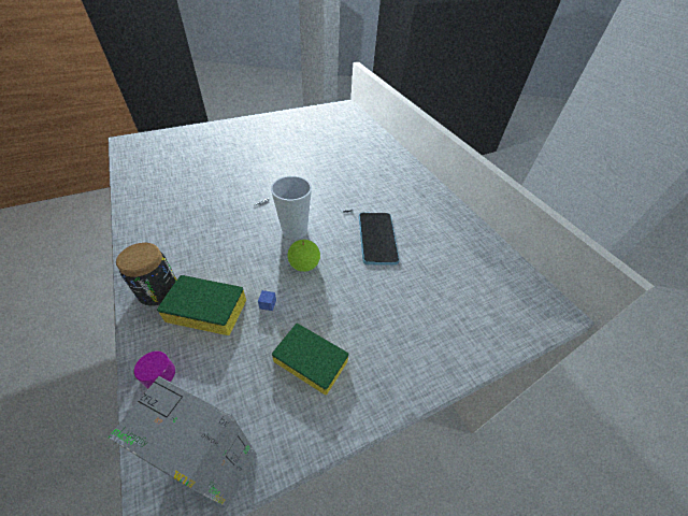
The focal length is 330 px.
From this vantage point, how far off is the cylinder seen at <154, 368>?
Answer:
19 inches
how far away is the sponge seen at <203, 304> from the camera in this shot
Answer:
21 inches
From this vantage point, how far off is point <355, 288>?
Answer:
24 inches
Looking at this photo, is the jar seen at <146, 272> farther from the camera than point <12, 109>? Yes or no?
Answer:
no
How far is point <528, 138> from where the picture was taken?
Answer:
97 inches
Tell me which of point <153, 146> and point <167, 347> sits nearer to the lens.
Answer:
point <167, 347>
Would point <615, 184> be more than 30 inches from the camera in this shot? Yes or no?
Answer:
yes
